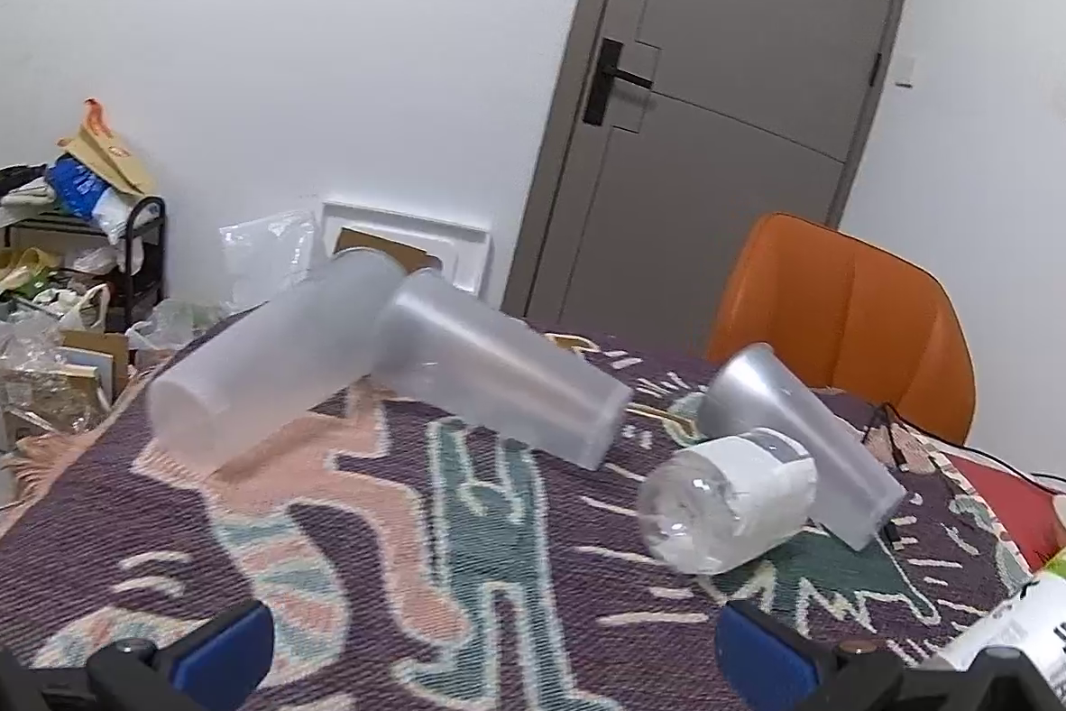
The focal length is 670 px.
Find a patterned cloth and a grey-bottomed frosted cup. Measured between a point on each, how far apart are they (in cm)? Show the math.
Patterned cloth: pixel (477, 618), depth ≈ 27.8 cm
Grey-bottomed frosted cup: pixel (452, 354), depth ≈ 38.9 cm
Gap in the image plane ≈ 12.8 cm
Depth gap = 38.9 - 27.8 = 11.1 cm
Total distance = √(gap in the image plane² + depth gap²) = √(12.8² + 11.1²) = 16.9 cm
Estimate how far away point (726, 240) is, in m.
1.65
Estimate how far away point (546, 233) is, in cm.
164.8
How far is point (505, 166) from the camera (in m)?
1.57
